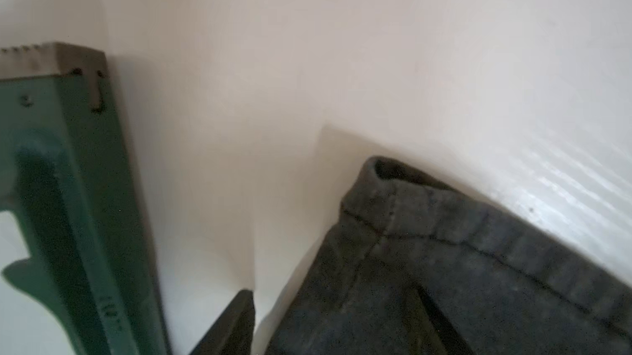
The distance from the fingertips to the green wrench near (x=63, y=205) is eighty-five millimetres.
